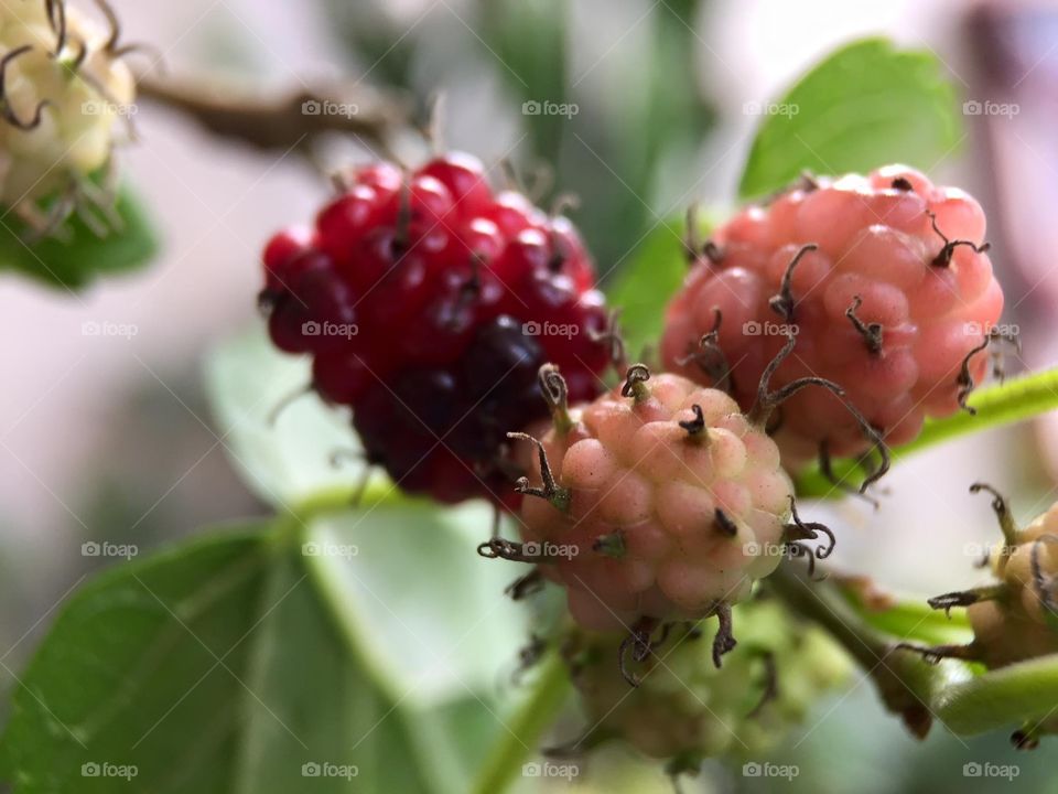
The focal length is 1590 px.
Q: How far into the scene is the spot at pixel 899,414, counting from the camera in mm? A rough figure will do.
A: 66
Q: Is distance camera to the pink unripe mulberry at 848,304 smaller than 100 millimetres? (yes/no)
A: Yes
Q: Give me the range from the camera to the spot at pixel 700,311. [mm] A rough figure will do.
A: 69
Q: How far does the spot at pixel 56,78 lie from the point of view of this shot in mm? A rough figure will do.
A: 72
Q: How far does the spot at pixel 544,317 lie from the point of view of this shot in mm? A rough figure will do.
A: 73
Q: Not the pixel distance, the real one: how far is the pink unripe mulberry at 848,304 from the spot at pixel 544,317 in mm? A rough figure will do.
A: 14
Q: Say how far the spot at pixel 899,414 is from the spot at pixel 700,311. [mm] A rough figure will do.
A: 9
